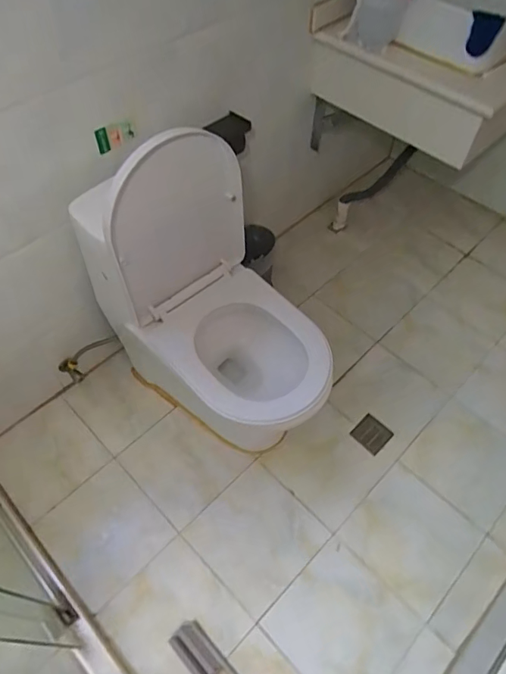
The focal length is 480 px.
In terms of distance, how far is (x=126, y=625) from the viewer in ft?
4.044

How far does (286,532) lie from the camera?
4.494 feet

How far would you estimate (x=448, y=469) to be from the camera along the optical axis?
151.2 cm

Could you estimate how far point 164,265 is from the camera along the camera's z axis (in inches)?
49.93

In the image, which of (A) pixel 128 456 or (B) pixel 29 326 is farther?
(A) pixel 128 456

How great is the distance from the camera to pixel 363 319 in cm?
186.2

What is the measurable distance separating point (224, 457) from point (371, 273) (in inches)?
40.62

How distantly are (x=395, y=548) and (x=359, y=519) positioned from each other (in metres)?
0.120

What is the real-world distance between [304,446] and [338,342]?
43.2 centimetres

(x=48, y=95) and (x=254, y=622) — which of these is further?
(x=254, y=622)

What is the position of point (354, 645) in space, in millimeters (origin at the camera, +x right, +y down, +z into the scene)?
(256, 782, 1209)

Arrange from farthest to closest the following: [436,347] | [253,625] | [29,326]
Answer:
[436,347]
[29,326]
[253,625]

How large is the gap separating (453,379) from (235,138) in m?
1.116

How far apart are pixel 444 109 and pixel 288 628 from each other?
5.144ft

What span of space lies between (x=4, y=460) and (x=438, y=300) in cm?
169.1

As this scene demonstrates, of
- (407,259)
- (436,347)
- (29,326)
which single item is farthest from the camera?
(407,259)

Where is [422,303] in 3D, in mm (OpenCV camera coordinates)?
(689, -137, 1940)

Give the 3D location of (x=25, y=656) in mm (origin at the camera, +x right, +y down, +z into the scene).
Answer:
(-556, 782, 1166)

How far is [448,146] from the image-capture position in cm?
157.9

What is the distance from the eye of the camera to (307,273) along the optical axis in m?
1.981

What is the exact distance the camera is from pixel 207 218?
1222 millimetres

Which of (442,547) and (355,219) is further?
(355,219)

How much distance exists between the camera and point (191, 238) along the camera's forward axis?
125.5 centimetres
